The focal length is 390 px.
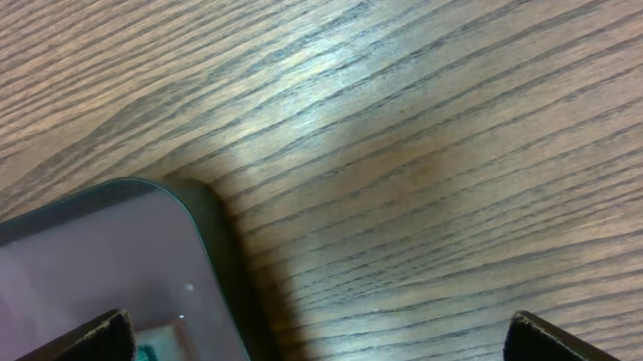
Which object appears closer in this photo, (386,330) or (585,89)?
(585,89)

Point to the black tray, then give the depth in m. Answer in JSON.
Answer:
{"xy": [84, 262], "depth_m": 0.187}

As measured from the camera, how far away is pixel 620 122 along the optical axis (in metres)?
0.155

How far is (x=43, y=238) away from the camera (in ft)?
0.613

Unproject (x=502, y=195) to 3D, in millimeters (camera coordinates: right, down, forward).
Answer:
(77, 6, 164)

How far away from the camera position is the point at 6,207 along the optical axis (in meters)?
0.190

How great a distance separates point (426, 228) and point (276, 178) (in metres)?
0.069

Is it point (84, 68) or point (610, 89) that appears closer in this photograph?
point (610, 89)

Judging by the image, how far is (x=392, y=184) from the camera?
0.552 feet

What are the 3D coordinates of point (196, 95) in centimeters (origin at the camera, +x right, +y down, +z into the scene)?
(-5.5, -3.8, 17.1)

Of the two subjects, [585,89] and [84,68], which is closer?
[585,89]

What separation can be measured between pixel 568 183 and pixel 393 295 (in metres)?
0.088

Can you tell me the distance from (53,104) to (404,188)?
166mm

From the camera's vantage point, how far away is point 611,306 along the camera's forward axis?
0.167 meters

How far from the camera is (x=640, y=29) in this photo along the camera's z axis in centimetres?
14.9

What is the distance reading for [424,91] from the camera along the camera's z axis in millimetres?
160

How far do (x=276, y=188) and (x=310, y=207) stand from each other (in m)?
0.017

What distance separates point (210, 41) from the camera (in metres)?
0.166
